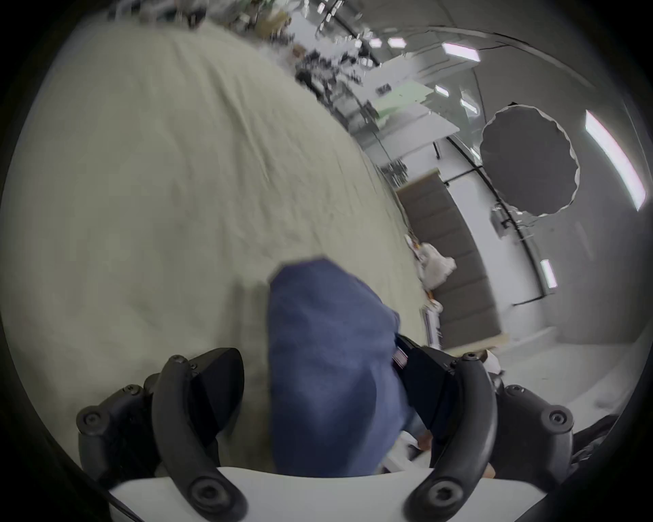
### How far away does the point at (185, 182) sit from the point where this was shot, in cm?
~10.4cm.

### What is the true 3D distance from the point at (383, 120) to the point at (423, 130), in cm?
~94.5cm.

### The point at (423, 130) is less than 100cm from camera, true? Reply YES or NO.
NO.

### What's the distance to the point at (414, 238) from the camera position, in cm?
~103.7cm.

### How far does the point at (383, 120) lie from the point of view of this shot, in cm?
~293.5cm.

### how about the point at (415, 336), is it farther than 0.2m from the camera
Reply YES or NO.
YES.

